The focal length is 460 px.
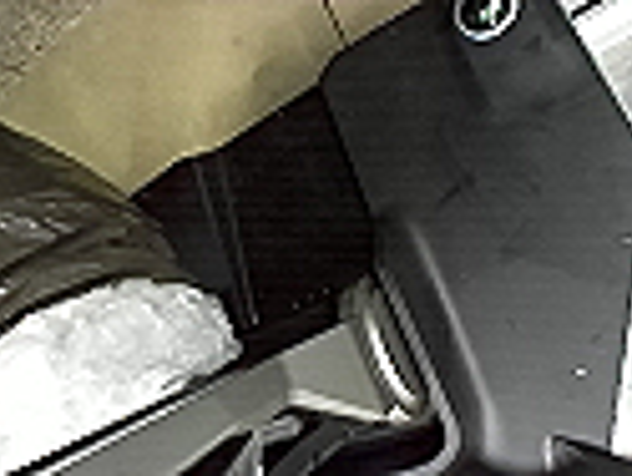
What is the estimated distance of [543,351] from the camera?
368 mm

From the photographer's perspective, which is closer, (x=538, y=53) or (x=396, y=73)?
(x=538, y=53)

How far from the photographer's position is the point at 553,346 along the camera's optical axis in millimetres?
365

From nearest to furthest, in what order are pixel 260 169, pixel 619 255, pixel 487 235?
1. pixel 619 255
2. pixel 487 235
3. pixel 260 169

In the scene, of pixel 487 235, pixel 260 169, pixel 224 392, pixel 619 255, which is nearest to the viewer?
pixel 224 392

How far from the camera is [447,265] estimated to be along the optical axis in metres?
0.406

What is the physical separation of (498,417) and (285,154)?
334mm

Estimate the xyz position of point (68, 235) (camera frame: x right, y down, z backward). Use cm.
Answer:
(-16.9, -0.2, -32.4)

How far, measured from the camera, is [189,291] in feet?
1.140

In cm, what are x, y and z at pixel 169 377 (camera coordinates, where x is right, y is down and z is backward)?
(-9.8, 9.4, -31.4)

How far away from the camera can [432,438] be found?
405 mm

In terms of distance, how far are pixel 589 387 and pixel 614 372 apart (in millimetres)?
23

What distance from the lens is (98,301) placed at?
301 millimetres

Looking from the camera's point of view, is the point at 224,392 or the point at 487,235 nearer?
the point at 224,392

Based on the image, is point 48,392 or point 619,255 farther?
point 619,255

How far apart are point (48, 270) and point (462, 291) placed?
316mm

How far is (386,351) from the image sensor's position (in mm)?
352

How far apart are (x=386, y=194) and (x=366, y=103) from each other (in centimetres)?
9.4

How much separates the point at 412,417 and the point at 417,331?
0.223 feet

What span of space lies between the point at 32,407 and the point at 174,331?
8.8cm

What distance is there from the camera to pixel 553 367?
0.365m

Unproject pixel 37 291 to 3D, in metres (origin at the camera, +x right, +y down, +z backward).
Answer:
(-0.170, 0.033, -0.291)

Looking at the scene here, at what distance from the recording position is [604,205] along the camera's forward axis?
35.0 centimetres
